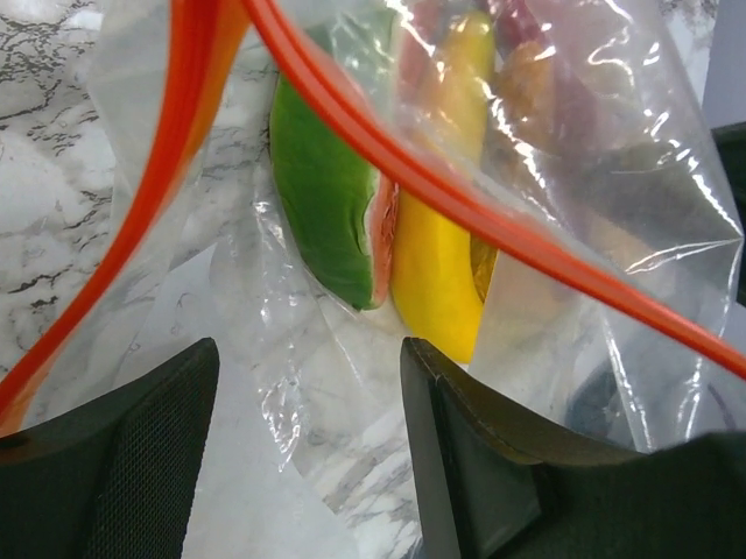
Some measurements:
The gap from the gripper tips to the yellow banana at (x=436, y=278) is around 82 mm.
